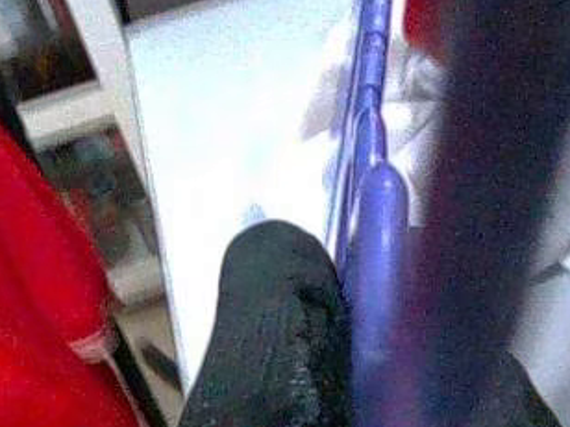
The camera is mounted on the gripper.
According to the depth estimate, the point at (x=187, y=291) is 0.32 m from the camera.
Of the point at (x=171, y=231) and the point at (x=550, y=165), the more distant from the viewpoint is the point at (x=171, y=231).
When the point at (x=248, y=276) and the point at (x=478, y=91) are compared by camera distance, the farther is the point at (x=248, y=276).
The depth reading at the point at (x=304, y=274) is 0.08 m.
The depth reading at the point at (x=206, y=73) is 0.50 m.
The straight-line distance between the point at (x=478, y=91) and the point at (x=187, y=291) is 0.28 m.
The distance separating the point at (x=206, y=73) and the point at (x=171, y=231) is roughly 0.18 m.
